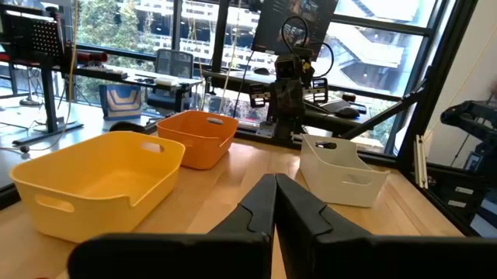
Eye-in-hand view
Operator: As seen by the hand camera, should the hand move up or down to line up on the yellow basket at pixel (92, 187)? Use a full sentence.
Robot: In the wrist camera frame, the gripper points at the yellow basket by going down.
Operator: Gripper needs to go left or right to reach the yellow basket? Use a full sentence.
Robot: With the gripper as reference, the yellow basket sits to the left.
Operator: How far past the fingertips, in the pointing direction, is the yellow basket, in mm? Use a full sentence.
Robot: Along the gripper's pointing direction, the yellow basket lies ahead of the fingertips by 252 millimeters.
